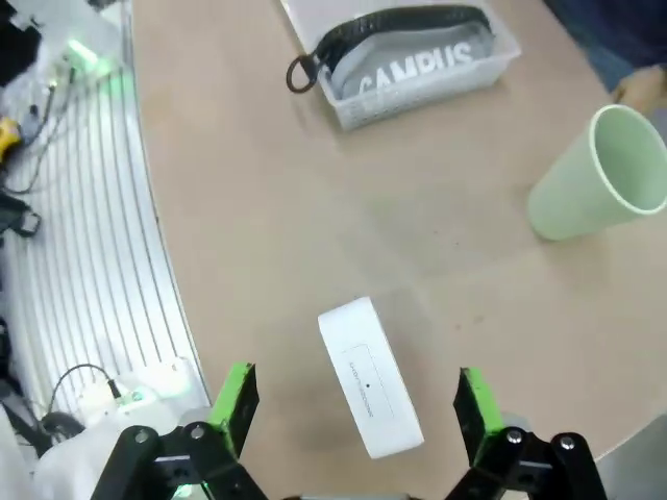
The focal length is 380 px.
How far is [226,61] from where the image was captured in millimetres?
388

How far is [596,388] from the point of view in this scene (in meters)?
0.289

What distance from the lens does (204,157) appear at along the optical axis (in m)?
0.383

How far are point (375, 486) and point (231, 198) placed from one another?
326mm

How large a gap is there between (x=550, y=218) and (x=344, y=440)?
0.279 m

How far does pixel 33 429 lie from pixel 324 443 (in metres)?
0.533

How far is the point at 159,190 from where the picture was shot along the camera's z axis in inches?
15.20

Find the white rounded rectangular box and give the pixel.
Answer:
(370,380)

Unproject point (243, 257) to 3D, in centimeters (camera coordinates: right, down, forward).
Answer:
(-8.3, -0.4, 37.1)

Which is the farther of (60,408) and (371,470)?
(60,408)

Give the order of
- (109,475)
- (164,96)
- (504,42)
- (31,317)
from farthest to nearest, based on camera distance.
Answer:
(31,317), (164,96), (504,42), (109,475)

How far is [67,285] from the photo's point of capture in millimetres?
515

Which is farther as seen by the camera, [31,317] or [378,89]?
[31,317]

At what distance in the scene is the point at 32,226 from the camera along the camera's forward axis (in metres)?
0.533

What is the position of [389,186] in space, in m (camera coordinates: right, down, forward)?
(0.060, -0.072, 0.359)

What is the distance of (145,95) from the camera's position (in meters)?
0.400

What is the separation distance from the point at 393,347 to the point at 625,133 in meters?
0.272

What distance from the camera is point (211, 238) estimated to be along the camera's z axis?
0.375 m
